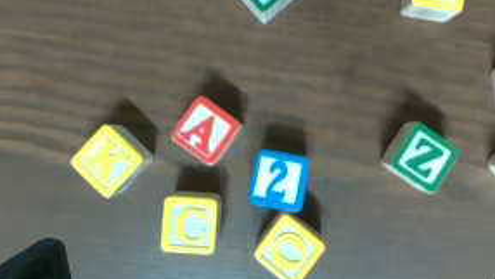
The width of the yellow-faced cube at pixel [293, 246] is 3 cm.
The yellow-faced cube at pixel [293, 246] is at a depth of 31 cm.
